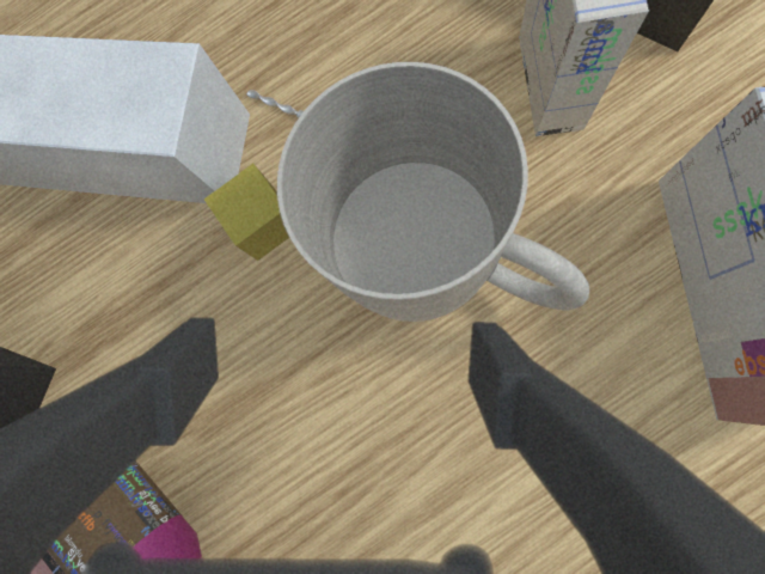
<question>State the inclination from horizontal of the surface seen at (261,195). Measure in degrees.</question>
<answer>0</answer>
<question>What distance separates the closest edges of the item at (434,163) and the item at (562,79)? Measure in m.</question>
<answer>0.041</answer>
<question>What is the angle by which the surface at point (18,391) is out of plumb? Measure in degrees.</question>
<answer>0</answer>
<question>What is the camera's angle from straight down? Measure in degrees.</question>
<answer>13</answer>
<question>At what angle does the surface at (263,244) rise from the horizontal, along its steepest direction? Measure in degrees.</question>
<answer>90</answer>
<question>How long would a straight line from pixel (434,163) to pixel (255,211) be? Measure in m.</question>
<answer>0.095</answer>
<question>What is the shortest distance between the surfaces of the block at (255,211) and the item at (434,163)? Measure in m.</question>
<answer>0.016</answer>
